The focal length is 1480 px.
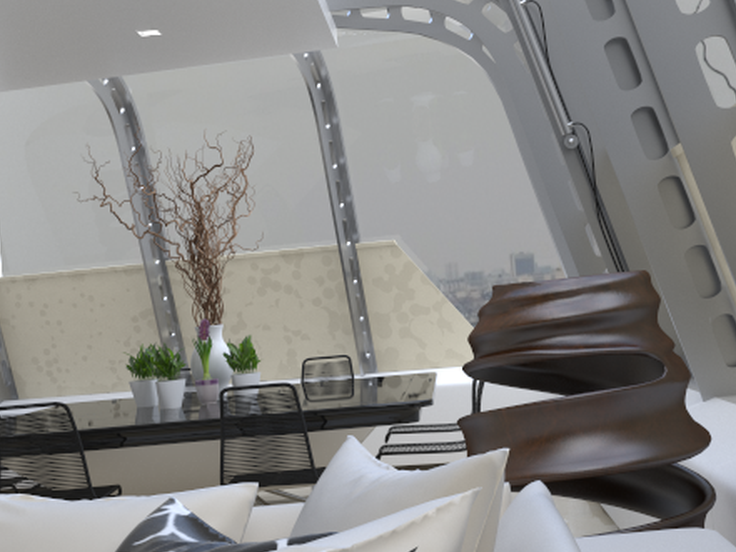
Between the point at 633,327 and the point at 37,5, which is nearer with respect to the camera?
the point at 633,327

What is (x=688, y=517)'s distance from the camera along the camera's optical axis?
3.47m

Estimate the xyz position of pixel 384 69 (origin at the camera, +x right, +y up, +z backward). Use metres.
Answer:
(0.13, 1.48, -10.70)

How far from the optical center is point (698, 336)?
19.2 feet

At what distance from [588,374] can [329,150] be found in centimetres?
705

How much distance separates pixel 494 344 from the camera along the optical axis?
3.60 meters

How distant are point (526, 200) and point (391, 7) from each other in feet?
6.01

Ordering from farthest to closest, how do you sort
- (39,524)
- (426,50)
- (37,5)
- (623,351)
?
(426,50) > (37,5) > (623,351) > (39,524)

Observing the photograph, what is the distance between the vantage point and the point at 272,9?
8.25m

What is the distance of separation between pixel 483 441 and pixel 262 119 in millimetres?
7762

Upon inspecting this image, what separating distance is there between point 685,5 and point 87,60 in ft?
17.1

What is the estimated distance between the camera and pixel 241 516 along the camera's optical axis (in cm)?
254

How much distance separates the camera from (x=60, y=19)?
8.12 metres

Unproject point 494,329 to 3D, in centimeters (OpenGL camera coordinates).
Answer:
(31, -13, -358)

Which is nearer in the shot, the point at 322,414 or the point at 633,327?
the point at 633,327

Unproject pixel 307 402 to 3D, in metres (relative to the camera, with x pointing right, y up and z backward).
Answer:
(-0.30, -0.64, -7.53)

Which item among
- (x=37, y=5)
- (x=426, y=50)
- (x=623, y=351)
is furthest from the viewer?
(x=426, y=50)

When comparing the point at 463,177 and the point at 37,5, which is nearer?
the point at 37,5

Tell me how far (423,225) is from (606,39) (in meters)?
5.21

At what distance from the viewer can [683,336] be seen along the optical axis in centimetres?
584

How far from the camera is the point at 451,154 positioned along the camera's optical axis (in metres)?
10.8

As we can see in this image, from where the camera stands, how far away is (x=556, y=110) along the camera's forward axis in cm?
729

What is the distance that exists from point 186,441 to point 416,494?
500 centimetres
